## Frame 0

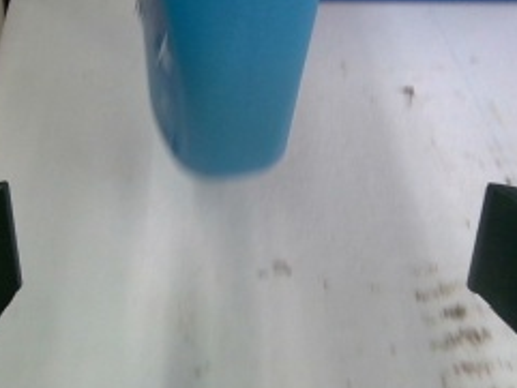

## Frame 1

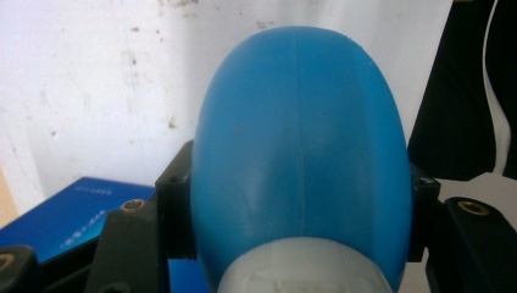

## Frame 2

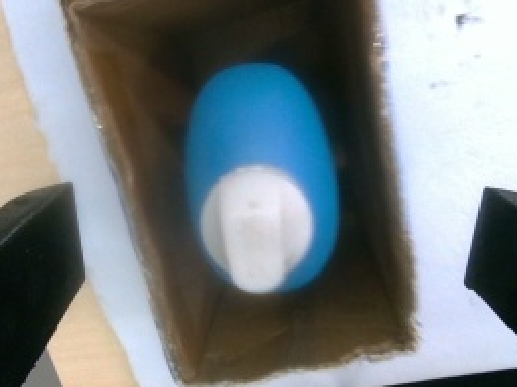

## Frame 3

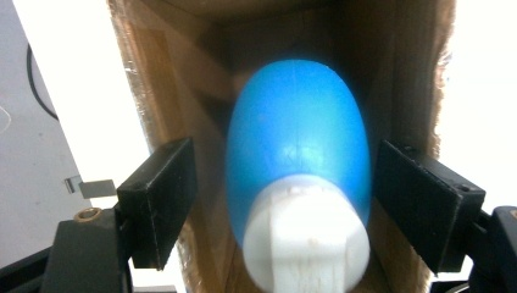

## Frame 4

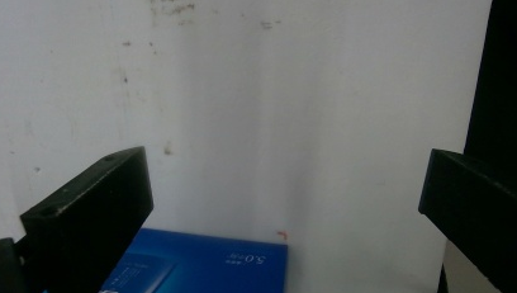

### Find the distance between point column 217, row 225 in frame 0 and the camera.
23.2 centimetres.

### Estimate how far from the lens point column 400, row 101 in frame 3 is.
10.3 centimetres.

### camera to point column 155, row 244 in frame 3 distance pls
6.8 centimetres.

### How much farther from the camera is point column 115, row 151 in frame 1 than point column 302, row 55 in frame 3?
9.3 centimetres.

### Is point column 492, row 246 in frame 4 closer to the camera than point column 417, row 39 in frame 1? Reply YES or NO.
YES.

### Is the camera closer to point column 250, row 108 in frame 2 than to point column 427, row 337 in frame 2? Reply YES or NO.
YES.

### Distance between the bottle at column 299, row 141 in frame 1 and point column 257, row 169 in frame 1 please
1.3 centimetres.

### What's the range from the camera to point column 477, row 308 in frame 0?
22.9 centimetres.

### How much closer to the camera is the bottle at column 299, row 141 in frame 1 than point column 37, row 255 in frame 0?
14.4 centimetres.

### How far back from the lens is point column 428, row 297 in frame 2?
33.1 centimetres.

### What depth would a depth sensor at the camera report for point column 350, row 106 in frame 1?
7.0 centimetres.

